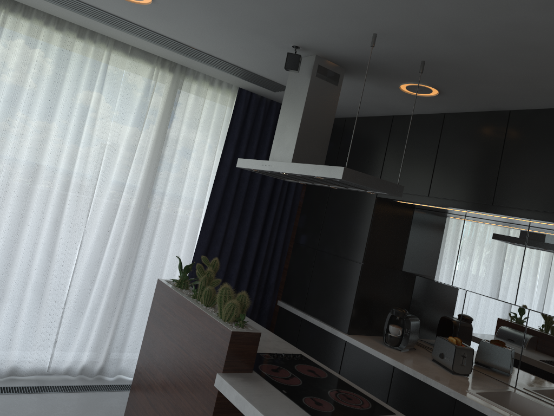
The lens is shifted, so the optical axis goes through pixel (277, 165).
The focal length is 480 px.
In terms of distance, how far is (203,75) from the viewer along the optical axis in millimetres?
4062

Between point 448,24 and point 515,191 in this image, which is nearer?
point 448,24

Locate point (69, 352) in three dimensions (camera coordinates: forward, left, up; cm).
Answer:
(358, 155, -140)

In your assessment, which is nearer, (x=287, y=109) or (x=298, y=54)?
(x=298, y=54)

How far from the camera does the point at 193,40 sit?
125 inches

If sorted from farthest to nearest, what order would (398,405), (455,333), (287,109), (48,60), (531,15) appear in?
(455,333) → (48,60) → (398,405) → (287,109) → (531,15)

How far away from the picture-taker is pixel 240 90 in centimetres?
426

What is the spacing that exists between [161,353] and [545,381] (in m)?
2.51

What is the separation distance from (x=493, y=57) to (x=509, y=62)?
9 cm

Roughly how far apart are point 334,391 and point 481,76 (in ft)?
6.05

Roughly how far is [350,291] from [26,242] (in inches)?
96.8

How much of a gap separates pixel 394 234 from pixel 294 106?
1.65 m

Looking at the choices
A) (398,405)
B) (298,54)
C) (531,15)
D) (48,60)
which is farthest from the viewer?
(48,60)

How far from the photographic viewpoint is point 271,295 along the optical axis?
4.51 metres

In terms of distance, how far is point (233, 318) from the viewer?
97.7 inches

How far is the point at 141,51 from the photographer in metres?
3.78

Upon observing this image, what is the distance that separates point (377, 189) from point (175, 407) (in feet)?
5.29

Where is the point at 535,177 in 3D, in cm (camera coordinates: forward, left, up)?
(285, -154, -7)

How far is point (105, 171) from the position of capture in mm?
3663

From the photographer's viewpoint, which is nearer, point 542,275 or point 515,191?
point 515,191

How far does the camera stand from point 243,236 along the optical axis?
4301 mm

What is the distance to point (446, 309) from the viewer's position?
3.86 metres

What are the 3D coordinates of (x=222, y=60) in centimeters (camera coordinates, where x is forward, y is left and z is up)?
(347, 40, 76)
